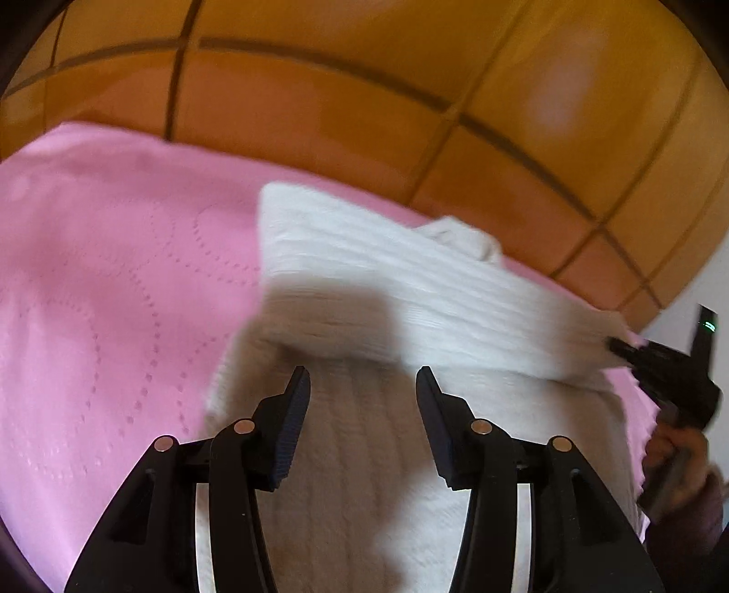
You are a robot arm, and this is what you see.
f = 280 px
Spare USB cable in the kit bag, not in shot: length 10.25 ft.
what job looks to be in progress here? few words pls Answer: folding a white cloth
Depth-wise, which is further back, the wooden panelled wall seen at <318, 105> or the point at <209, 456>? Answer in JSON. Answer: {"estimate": "wooden panelled wall seen at <318, 105>"}
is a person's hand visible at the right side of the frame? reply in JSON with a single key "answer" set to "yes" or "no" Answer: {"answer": "yes"}
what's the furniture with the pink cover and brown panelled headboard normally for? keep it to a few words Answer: sleeping or resting on
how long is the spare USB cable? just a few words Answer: 10.25 ft
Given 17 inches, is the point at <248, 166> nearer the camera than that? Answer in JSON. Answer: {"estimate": true}
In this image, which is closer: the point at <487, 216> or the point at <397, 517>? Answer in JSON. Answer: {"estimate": "point at <397, 517>"}
